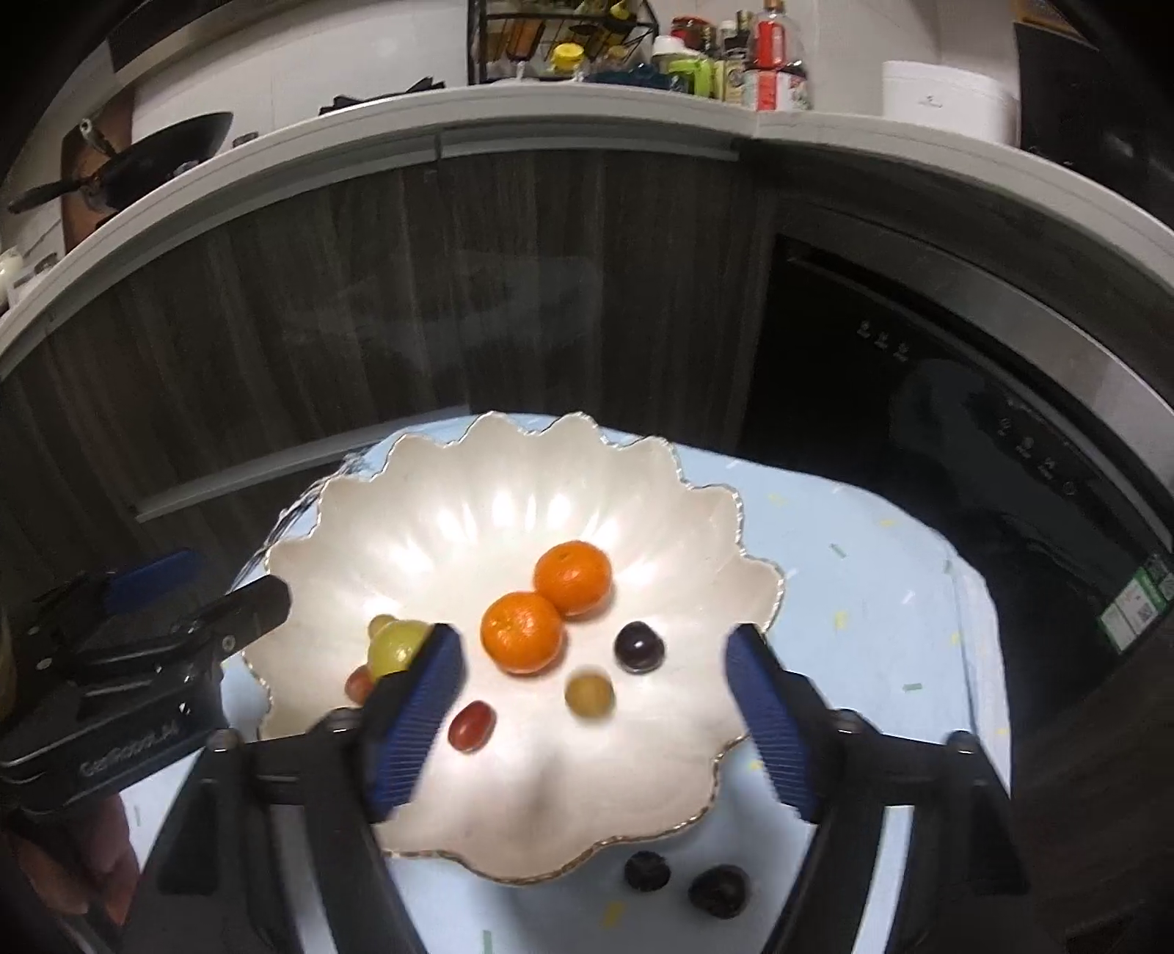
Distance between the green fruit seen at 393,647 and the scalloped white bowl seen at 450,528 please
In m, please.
The direct distance between the green fruit seen at 393,647 and the scalloped white bowl seen at 450,528 works out to 0.120 m.

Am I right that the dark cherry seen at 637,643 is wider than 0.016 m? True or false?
true

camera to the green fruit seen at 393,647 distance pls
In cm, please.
The distance between the lens and the green fruit seen at 393,647 is 19.9 cm.

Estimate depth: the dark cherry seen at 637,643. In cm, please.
The dark cherry seen at 637,643 has a depth from the camera of 23.3 cm.

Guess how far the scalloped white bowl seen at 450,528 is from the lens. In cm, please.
The scalloped white bowl seen at 450,528 lies at roughly 30.6 cm from the camera.

